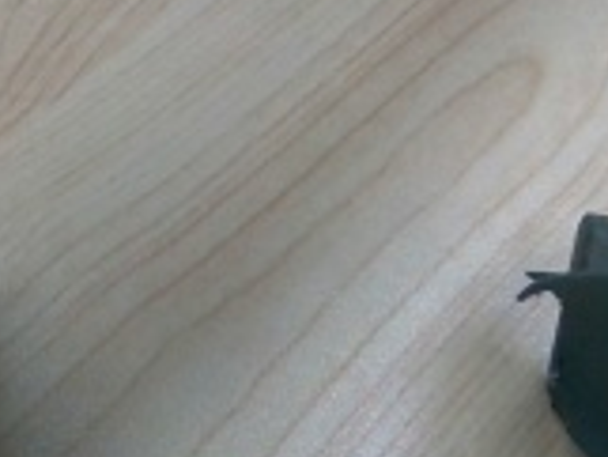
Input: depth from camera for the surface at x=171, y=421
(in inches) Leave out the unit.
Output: 3.9
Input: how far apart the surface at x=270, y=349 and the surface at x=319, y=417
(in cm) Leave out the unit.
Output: 1.1
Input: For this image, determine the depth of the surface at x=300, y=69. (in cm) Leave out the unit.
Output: 12.6
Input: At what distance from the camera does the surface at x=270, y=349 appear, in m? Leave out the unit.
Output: 0.106
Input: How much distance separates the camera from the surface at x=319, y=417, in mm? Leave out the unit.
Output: 103
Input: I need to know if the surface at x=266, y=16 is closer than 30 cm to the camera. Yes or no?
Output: yes
